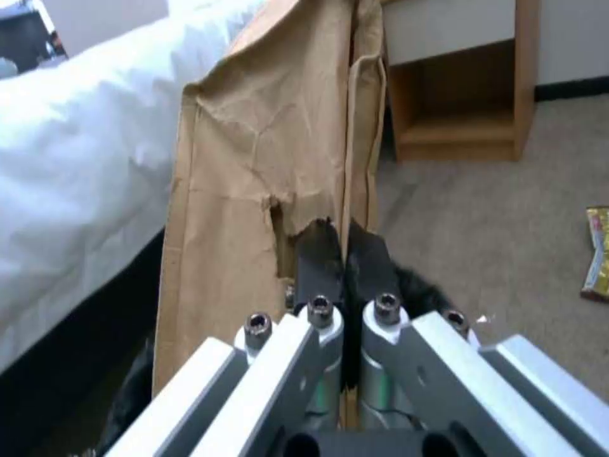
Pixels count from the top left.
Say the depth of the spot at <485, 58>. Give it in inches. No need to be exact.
Around 44 in.
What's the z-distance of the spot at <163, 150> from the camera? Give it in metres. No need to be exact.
Around 0.53 m.
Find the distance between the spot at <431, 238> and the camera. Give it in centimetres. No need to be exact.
Around 83 cm.
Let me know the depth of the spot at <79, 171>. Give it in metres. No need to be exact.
Around 0.44 m.
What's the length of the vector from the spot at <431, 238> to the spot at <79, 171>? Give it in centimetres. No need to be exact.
Around 77 cm.
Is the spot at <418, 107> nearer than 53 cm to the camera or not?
No.
